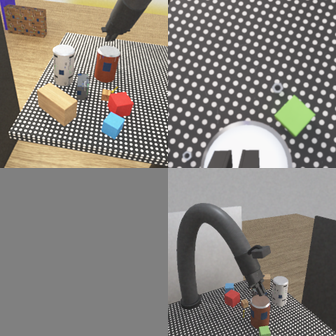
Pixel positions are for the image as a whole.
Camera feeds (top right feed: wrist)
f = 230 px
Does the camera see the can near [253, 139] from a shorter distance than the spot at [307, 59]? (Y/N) Y.
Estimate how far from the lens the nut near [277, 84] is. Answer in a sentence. The nut near [277, 84] is at a depth of 31.0 centimeters.
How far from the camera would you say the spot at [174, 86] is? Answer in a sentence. Measured from the camera, the spot at [174, 86] is 33.0 centimeters away.
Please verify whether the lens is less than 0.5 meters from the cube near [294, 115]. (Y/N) Y.
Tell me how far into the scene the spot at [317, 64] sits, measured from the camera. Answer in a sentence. In this image, the depth of the spot at [317, 64] is roughly 31.5 centimeters.
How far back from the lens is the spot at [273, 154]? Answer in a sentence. Looking through the camera, the spot at [273, 154] is about 18.9 centimeters away.
